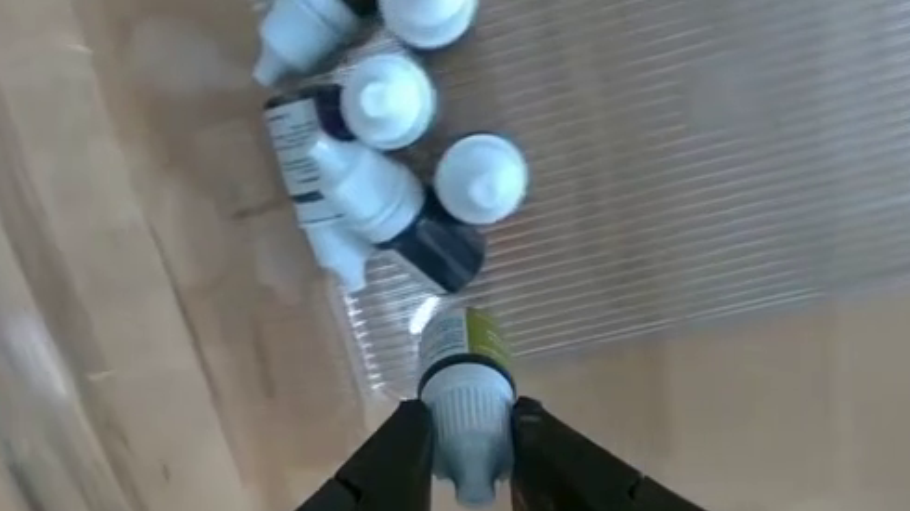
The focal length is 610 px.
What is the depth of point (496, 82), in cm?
15.0
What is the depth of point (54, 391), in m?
0.184
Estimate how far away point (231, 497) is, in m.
0.193
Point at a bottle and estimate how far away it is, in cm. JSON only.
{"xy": [389, 90], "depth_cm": 11.6}
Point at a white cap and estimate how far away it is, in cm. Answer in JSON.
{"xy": [483, 177], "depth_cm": 13.1}
